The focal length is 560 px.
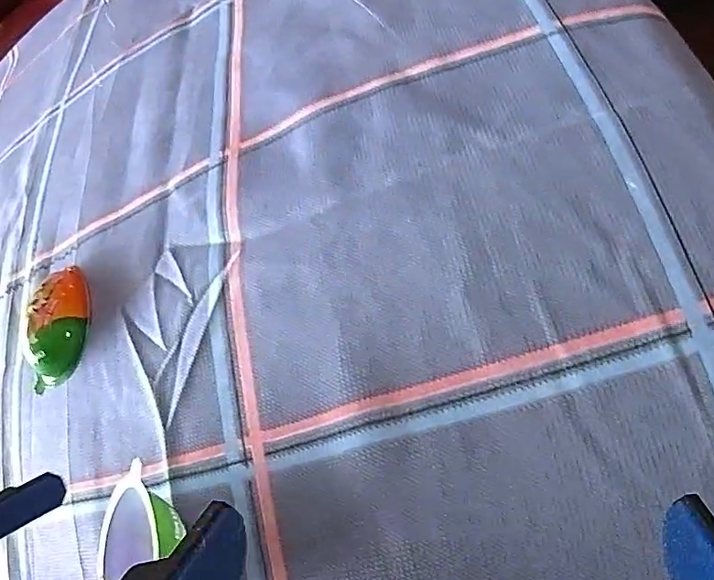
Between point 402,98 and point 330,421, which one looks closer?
point 330,421

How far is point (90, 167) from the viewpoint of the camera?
33.7 cm

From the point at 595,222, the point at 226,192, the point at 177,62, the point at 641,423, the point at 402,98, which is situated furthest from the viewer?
the point at 177,62

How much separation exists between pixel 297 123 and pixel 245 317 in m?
0.098

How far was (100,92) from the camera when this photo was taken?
379 mm

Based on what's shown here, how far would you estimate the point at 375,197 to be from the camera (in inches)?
8.83

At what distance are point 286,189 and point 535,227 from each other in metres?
0.112

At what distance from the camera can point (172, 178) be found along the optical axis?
29.0 cm

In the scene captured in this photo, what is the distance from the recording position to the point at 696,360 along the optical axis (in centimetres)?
15.0

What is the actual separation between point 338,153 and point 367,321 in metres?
0.082

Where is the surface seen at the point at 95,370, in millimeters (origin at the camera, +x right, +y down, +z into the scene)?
(-133, 36, 260)

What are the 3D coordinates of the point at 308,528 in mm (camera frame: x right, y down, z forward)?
(-19, 82, 184)

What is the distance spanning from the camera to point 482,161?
210mm

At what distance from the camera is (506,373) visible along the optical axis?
0.175 meters

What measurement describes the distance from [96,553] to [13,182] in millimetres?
315

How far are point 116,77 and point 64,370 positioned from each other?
0.754ft

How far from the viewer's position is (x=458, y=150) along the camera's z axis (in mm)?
217

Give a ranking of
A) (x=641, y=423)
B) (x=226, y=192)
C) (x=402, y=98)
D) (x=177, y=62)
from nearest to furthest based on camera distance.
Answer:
(x=641, y=423) → (x=402, y=98) → (x=226, y=192) → (x=177, y=62)

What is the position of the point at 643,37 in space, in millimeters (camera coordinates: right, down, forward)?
(119, -115, 206)

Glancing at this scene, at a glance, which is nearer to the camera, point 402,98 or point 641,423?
point 641,423

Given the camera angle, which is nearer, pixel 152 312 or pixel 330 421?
pixel 330 421

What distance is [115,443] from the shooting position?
0.778ft

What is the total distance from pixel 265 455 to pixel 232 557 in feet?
0.321
